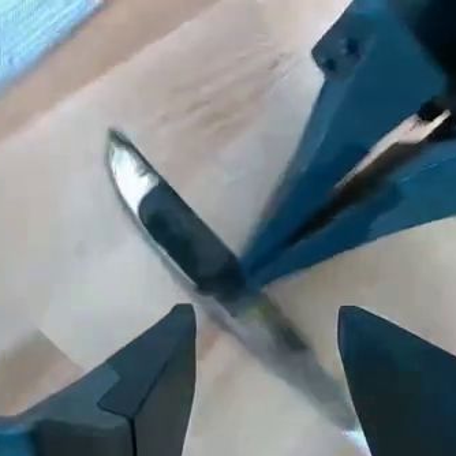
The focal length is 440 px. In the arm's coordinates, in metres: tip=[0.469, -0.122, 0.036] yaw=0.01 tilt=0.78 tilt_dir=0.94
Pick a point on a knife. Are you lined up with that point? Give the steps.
Knife: pixel (204, 265)
Spot straight below the gripper: (198, 335)
Gap right in the image ≈ 0.001 m
Gap up in the image ≈ 0.023 m
Image right, in the arm's axes = (cos(yaw), sin(yaw)) = (cos(0.01), sin(0.01)) = (1.000, 0.010)
Image up, in the arm's axes = (-sin(yaw), cos(yaw)) = (-0.010, 1.000)
Move = gap right · image right + gap up · image up = 0.001 · (1.000, 0.010) + 0.023 · (-0.010, 1.000) = (0.001, 0.023) m
Goal = tip + move = (0.469, -0.122) + (0.001, 0.023) = (0.470, -0.099) m
Distance to move = √(0.001² + 0.023²) = 0.023 m
Lined up (within 0.02 m)? 0.023 ≥ 0.02, so no
